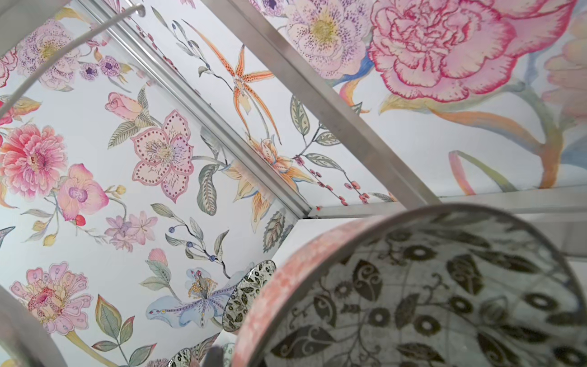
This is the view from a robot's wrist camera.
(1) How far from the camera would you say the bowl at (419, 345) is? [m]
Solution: I'd estimate 0.136 metres.
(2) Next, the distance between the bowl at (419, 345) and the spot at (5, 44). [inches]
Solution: Estimated: 8.5 inches.
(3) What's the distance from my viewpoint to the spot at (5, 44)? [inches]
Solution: That's 4.4 inches.
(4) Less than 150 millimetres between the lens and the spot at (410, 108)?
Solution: No.
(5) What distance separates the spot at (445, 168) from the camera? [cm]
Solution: Its depth is about 39.7 centimetres.
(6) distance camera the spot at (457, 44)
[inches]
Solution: 11.5 inches, roughly.
